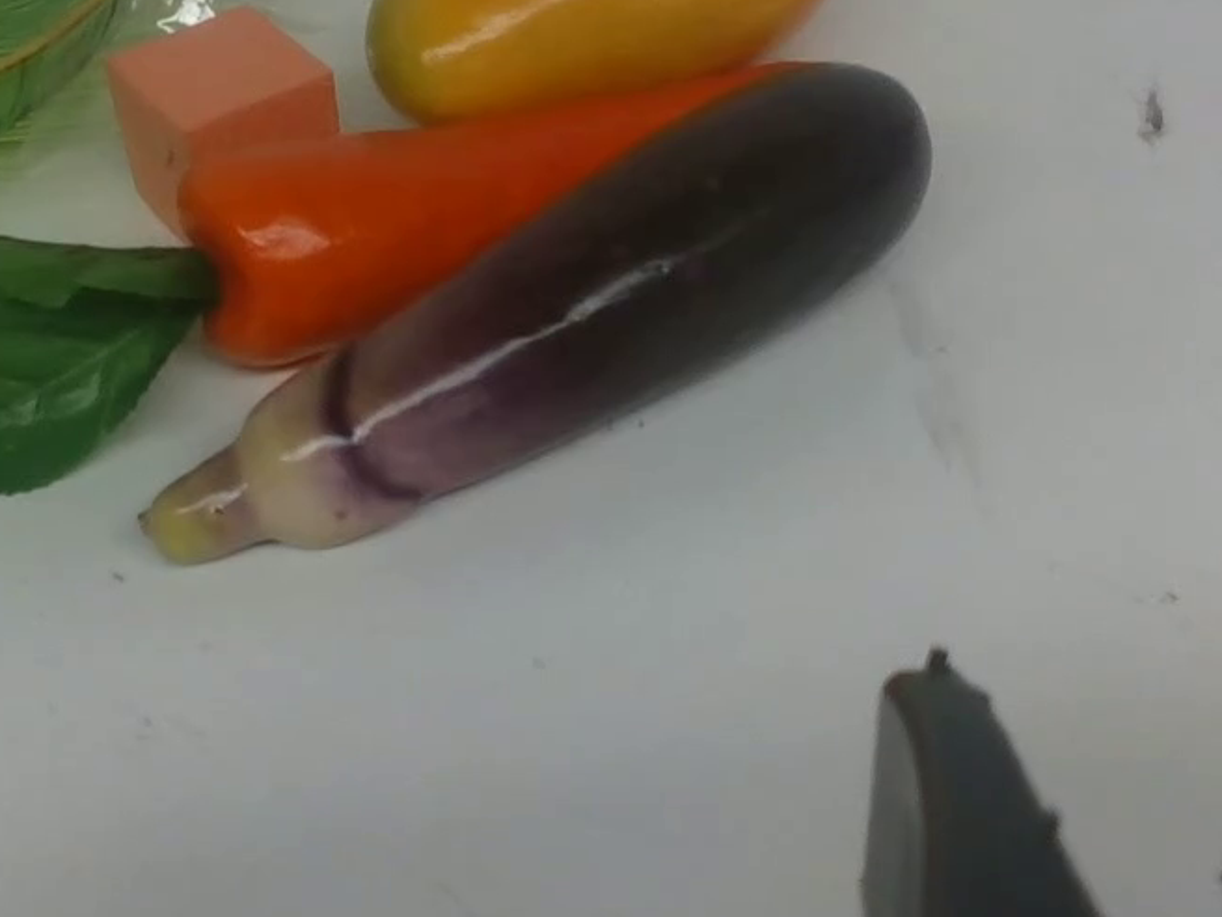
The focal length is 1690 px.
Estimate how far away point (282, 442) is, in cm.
28.4
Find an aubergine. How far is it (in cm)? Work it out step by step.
Pixel: (757, 204)
Edge pixels: (233, 553), (915, 101)
Size in the image = sqrt((915 - 233)^2 + (553 - 101)^2) = 818 px
True size ≈ 15.5 cm
Depth = focal length * true size / size in the image = 1690 * 15.5 / 818 = 32.0 cm
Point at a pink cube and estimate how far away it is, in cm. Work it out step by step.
Pixel: (226, 88)
Edge pixels: (128, 155), (301, 45)
Size in the image = sqrt((301 - 128)^2 + (155 - 45)^2) = 205 px
True size ≈ 4.4 cm
Depth = focal length * true size / size in the image = 1690 * 4.4 / 205 = 36.3 cm
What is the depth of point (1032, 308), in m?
0.328
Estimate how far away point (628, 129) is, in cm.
33.5
